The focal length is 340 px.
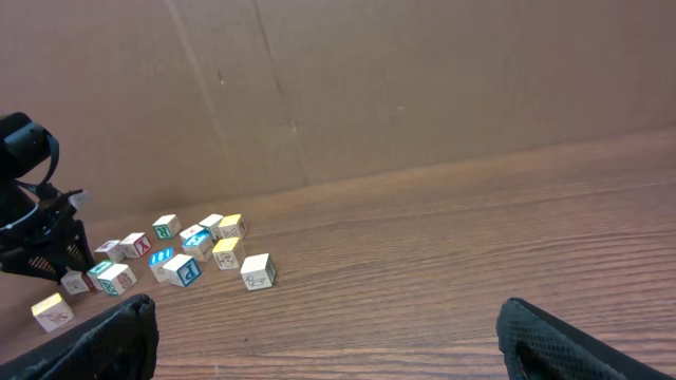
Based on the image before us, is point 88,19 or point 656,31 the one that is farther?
point 88,19

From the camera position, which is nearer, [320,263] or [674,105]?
[320,263]

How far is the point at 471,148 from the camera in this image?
600 mm

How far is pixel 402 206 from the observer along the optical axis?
51.0 centimetres

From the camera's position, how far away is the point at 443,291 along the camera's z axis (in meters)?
0.341

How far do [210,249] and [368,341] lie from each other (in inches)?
11.66

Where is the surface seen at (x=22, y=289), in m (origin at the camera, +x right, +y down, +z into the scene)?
(-0.508, 0.165, 0.553)

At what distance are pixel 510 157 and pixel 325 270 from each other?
0.377 m

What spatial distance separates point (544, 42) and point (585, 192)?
0.791 feet

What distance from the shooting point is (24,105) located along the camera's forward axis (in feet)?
2.222

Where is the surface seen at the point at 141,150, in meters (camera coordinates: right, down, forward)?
(-0.391, -0.077, 0.687)

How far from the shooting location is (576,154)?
52.8 centimetres

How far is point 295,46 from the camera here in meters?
0.559

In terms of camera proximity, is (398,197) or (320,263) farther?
(398,197)

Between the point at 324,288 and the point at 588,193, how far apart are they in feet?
1.155

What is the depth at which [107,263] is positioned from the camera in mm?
499

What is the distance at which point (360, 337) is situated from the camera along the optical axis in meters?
0.315

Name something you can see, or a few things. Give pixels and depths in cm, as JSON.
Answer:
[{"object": "brown cardboard wall", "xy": [424, 86], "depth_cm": 56.3}]
